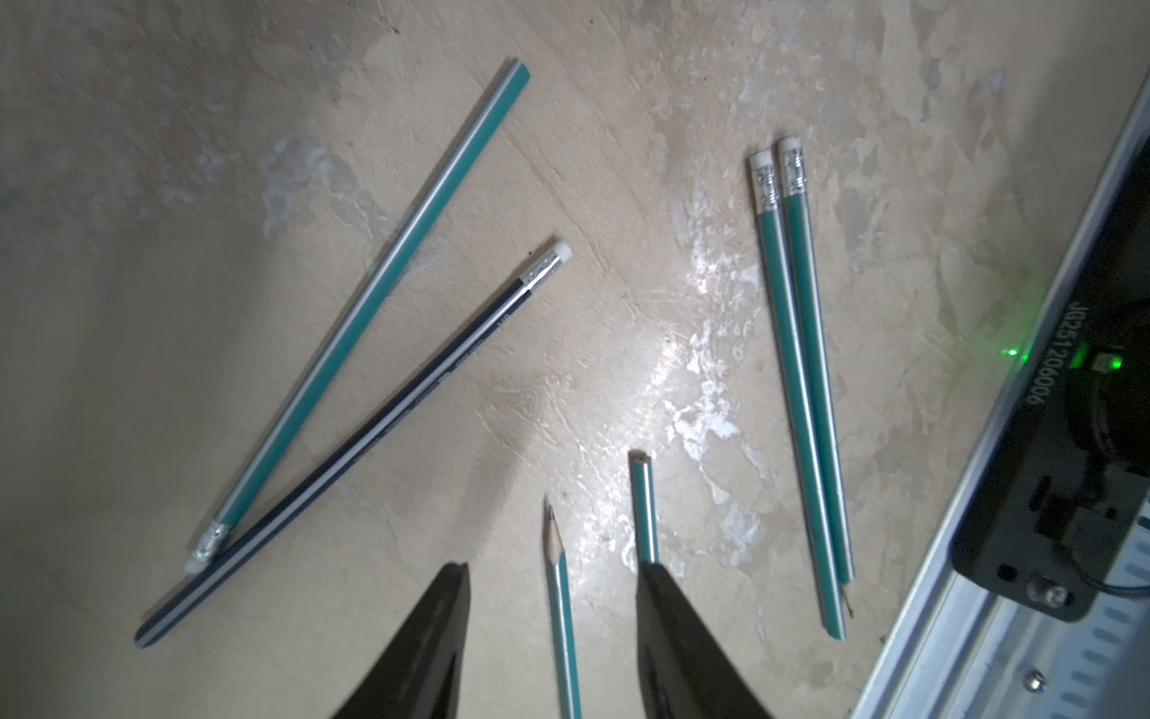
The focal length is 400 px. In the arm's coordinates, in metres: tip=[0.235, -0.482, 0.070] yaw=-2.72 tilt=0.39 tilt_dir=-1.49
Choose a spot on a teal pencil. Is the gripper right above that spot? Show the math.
Teal pencil: at (553, 545)
Where the gripper would land: (544, 489)
Error right in the picture ~ 0.003 m
Error up in the picture ~ -0.020 m
Picture right, in the arm's axes = (cos(yaw), sin(yaw)) = (cos(-2.72), sin(-2.72)) = (-0.912, -0.409)
Picture up, in the arm's axes = (-sin(yaw), cos(yaw)) = (0.409, -0.912)
Move = error right * picture right + error up * picture up = 0.003 * (-0.912, -0.409) + (-0.020) * (0.409, -0.912) = (-0.011, 0.017) m
Target = tip + move = (0.235, -0.482) + (-0.011, 0.017) = (0.224, -0.465) m
Distance to move = sqrt((-0.011)**2 + 0.017**2) = 0.02025 m
Lined up (within 0.02 m)? 0.02025 >= 0.02, so no
